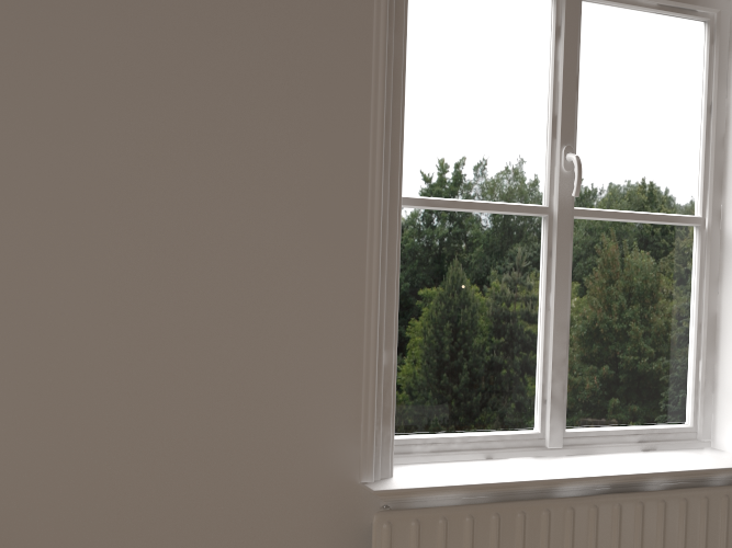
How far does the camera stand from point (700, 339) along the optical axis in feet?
9.06

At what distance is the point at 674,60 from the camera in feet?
8.98

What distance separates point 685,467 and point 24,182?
5.59 ft

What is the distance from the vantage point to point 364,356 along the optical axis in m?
2.20

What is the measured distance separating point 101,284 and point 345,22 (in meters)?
0.77

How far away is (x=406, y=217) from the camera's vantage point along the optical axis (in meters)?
2.46

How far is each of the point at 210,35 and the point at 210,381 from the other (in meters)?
0.73

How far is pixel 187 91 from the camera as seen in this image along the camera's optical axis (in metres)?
2.06

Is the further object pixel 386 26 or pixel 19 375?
pixel 386 26

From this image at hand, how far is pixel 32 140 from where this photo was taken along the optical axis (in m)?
1.96

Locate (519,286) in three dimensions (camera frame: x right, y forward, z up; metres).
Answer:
(0.41, 2.57, -0.03)

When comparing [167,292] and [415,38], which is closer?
[167,292]

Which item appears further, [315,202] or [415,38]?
[415,38]

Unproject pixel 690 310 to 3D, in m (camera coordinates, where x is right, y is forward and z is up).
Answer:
(0.94, 2.77, -0.11)

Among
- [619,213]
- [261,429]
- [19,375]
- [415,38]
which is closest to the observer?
[19,375]

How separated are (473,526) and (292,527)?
0.42 metres

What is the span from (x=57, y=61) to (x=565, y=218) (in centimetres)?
132

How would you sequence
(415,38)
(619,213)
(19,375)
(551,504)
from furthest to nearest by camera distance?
1. (619,213)
2. (415,38)
3. (551,504)
4. (19,375)

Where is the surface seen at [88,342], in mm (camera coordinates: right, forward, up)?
(-556, 1993, -139)

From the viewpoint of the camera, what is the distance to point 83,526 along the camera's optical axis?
1993 mm

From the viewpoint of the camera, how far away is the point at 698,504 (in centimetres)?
244

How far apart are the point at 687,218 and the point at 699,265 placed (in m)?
0.14

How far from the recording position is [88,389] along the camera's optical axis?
199 cm
